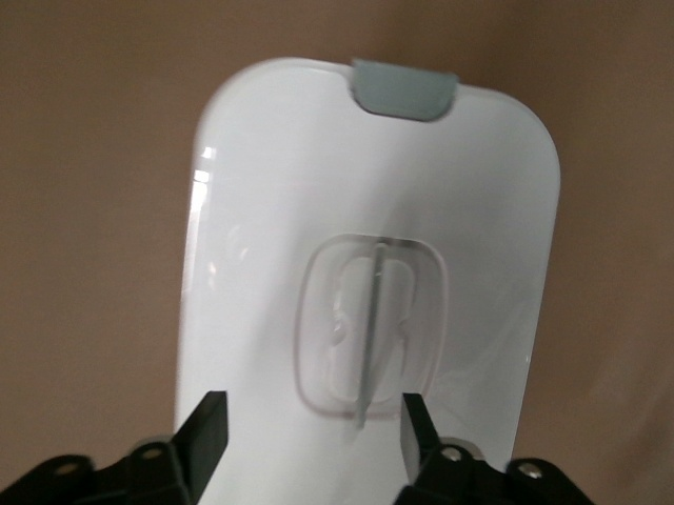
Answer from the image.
> Which is at a greater distance from the camera, the point at column 115, row 87 or the point at column 370, row 217?
(a) the point at column 370, row 217
(b) the point at column 115, row 87
(b)
> Which is at a greater distance from the camera, the point at column 332, row 254 or the point at column 641, row 438?
(a) the point at column 332, row 254
(b) the point at column 641, row 438
(b)
> Which is at a greater distance from the camera, the point at column 76, row 435 or the lid at column 274, row 190?
(a) the lid at column 274, row 190
(b) the point at column 76, row 435
(b)
> At what distance from the camera does the point at column 232, row 490 appear?
(a) 15.8 cm
(b) 30.5 cm
(b)
> distance from camera to the point at column 229, row 216?
(a) 49.1 cm
(b) 27.4 cm
(b)
> how far is the point at column 229, row 216 from the lid at column 274, row 190 in real life
(a) 2.2 cm
(b) 3.5 cm
(c) 1.3 cm
(b)
> If you measured straight from the point at column 332, row 254 to the point at column 115, row 87 with a ruler, what would you get?
(a) 38.5 cm
(b) 24.7 cm
(c) 15.9 cm
(d) 10.2 cm
(b)
